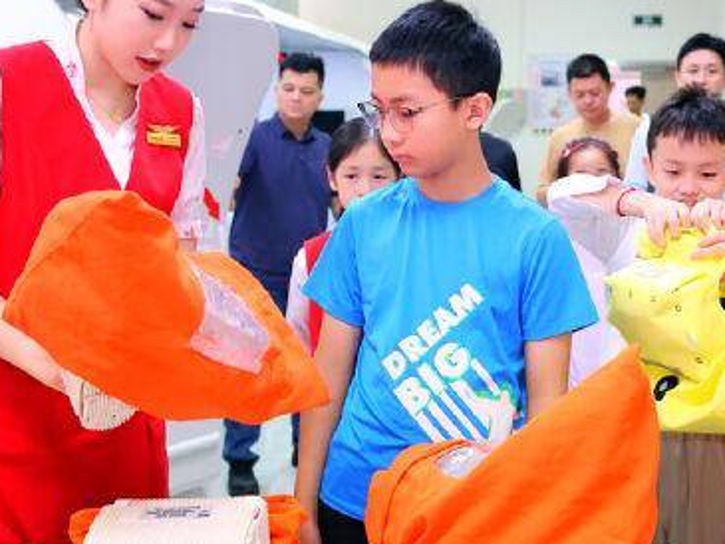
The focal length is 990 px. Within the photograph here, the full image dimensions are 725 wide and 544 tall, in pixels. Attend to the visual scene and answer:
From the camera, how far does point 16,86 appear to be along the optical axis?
1.50 metres

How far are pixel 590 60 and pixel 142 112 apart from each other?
10.1 feet

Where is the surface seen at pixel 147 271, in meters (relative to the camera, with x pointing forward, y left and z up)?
(1.02, 0.21, 0.00)

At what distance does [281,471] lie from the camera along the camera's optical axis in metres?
4.00

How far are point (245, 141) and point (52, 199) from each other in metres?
2.10

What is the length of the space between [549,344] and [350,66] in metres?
7.10

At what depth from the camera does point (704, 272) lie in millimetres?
1473

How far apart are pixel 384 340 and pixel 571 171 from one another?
1.37 meters

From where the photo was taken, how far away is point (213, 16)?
320 cm

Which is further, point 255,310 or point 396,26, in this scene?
point 396,26

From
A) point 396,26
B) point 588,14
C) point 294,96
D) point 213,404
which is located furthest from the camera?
point 588,14

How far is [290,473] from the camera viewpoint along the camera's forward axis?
3.99 meters

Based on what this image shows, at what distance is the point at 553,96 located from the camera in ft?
35.9

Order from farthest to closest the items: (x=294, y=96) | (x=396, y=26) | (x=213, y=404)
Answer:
(x=294, y=96) > (x=396, y=26) > (x=213, y=404)

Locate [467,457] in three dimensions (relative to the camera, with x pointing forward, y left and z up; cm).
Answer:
(110, -12, -20)

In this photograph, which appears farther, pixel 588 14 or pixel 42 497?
pixel 588 14

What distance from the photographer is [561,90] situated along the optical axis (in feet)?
35.8

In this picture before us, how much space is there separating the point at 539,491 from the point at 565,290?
483mm

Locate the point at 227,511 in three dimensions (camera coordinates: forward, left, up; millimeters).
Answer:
(1188, 149, -271)

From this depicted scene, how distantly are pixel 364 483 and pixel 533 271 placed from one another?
389mm

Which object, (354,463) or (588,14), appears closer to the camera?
(354,463)

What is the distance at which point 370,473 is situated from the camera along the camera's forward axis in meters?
1.45

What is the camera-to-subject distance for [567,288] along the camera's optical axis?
55.0 inches
